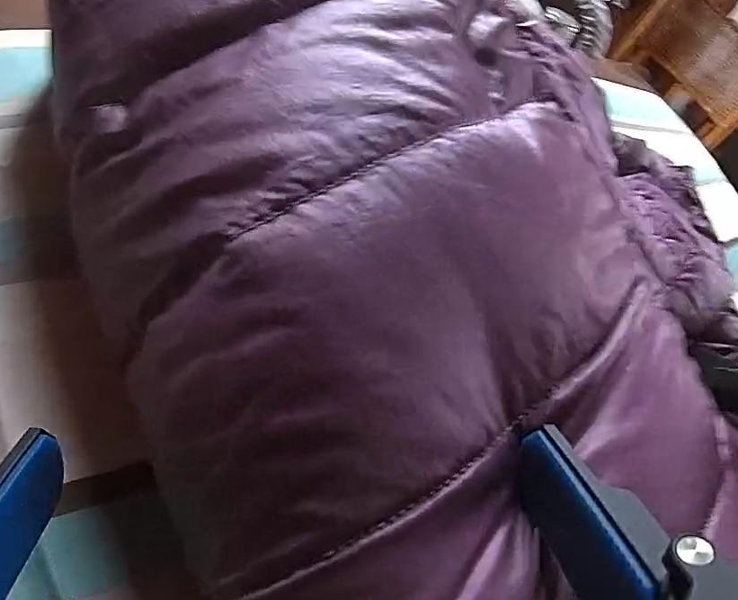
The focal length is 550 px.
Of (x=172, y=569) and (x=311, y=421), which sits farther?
(x=172, y=569)

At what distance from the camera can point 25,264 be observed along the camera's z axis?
0.503 feet

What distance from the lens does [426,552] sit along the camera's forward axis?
93mm

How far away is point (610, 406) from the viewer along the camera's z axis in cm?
12.0

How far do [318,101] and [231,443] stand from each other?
0.08 metres

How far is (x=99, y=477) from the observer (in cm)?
13.3

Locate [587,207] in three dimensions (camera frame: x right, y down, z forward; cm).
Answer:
(5.9, -2.4, 13.7)

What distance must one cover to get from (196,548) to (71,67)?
0.464ft

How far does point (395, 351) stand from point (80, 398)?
98 millimetres

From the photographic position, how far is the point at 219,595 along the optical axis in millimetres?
100

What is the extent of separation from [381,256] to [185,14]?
0.304 feet

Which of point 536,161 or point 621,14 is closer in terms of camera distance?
point 536,161

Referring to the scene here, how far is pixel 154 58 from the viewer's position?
0.433 ft

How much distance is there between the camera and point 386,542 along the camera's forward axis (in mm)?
91

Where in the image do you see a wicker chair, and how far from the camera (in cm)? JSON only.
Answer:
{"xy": [708, 57], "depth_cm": 132.5}

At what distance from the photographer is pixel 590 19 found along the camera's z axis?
0.96 metres

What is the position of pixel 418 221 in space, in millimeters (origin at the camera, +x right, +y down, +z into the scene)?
(10, -16, 113)

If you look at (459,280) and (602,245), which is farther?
(602,245)
